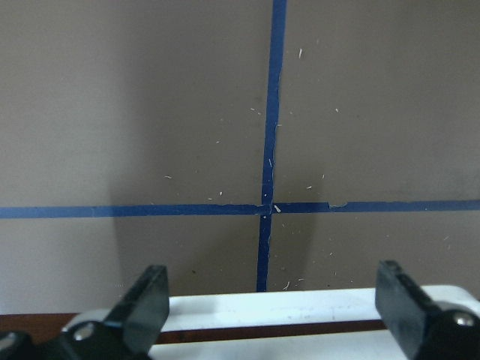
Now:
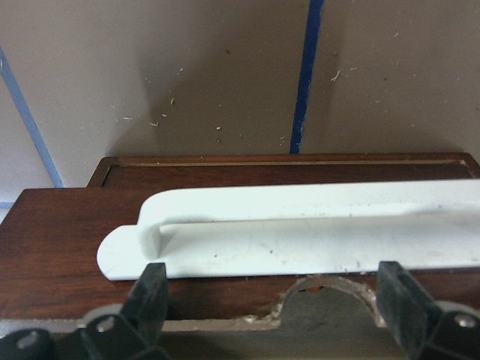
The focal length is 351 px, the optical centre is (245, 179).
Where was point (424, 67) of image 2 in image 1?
[358, 275]
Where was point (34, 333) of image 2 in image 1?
on the gripper
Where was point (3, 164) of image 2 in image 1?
out of view
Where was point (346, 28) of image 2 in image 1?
[290, 251]
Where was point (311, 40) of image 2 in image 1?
[263, 260]
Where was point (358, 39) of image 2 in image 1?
[301, 258]
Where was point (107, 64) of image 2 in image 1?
[86, 286]
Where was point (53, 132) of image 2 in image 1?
hidden
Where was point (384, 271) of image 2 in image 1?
on the gripper
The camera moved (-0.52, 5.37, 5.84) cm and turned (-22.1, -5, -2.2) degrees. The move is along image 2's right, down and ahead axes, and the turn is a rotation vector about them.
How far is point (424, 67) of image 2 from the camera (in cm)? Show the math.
In image 1: (358, 275)
Lens distortion: small
With the camera's turn undone = (358, 275) rotated by (22.1, 5, 2.2) degrees = (388, 143)
Shift in y = 143 − 67 = 76 px
Pixels from centre = 143 − 179 = -36 px
Depth = (focal length × move down − pixels from centre × move ahead) / shift = (351 × 5.37 − (-36) × 5.84) / 76 = (1884.87 − (-210.24)) / 76 = 2095.11 / 76 = 27.6 cm
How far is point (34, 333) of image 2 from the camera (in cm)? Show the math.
In image 1: it moves with the camera, so can't triangulate
Depth by eye ≈ 9.4 cm
